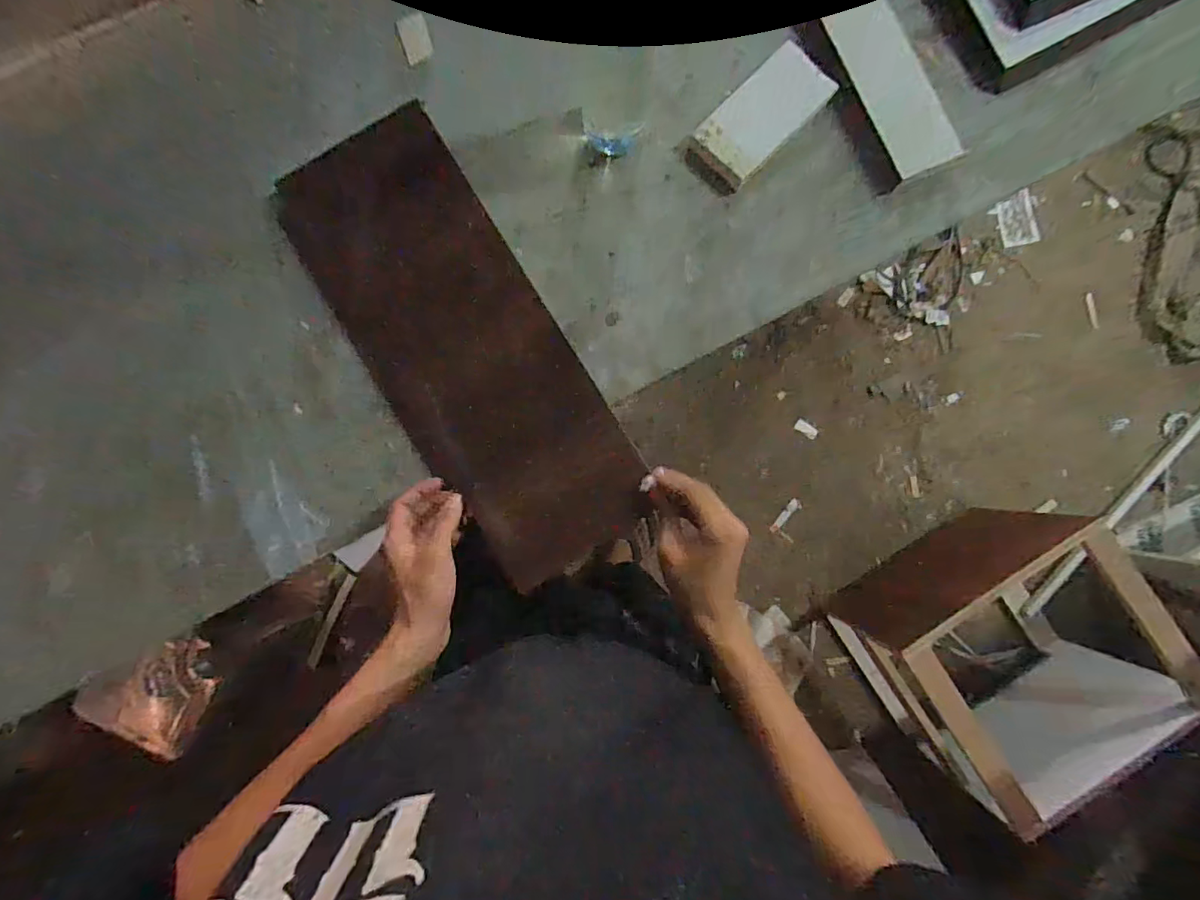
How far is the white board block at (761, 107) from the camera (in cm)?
51.7
